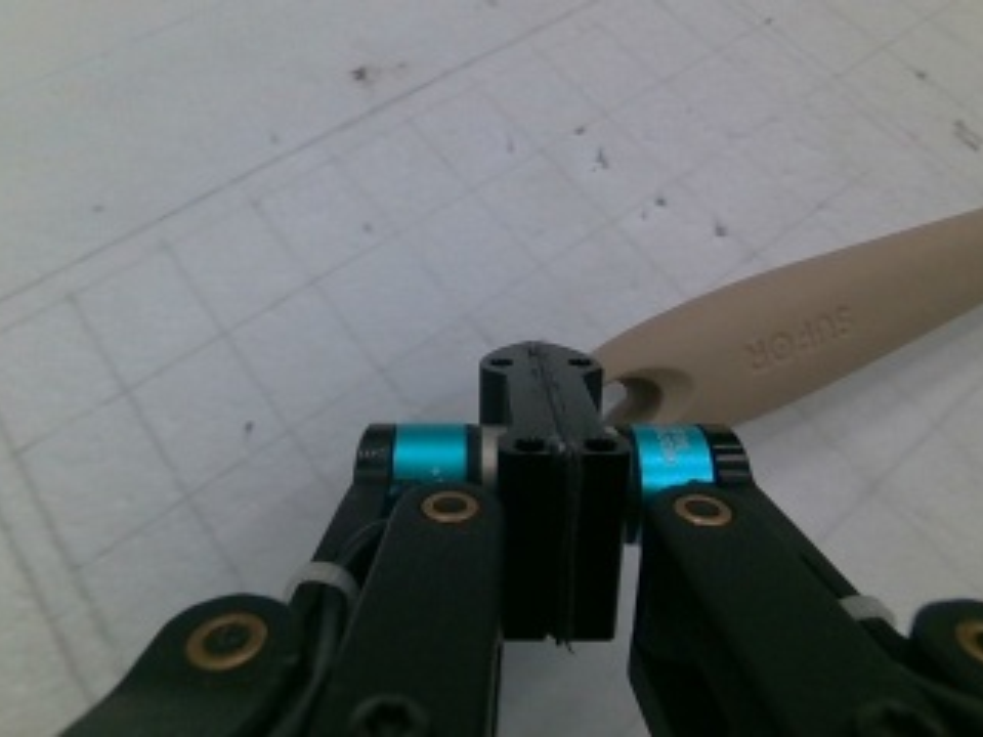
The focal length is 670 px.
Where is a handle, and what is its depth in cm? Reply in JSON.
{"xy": [766, 339], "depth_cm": 11.8}
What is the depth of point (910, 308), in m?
0.126
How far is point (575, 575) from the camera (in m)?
0.075
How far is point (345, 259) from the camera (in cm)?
13.6
